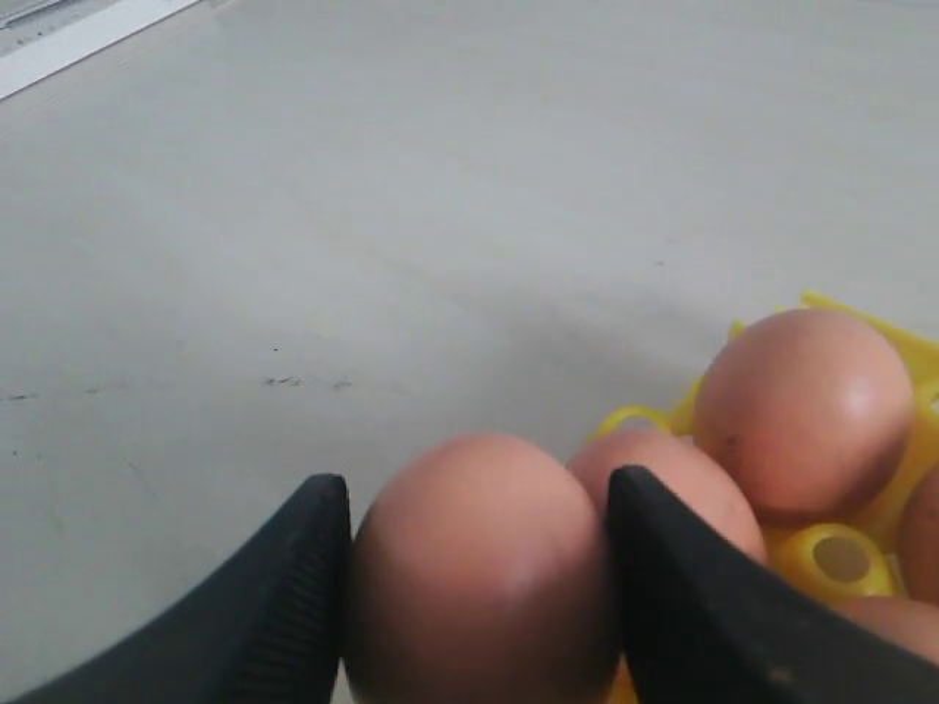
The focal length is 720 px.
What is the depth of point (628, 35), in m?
0.410
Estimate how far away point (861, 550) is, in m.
0.139
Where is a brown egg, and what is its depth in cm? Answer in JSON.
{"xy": [480, 602], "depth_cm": 9.0}
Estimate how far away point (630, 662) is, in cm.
10.8
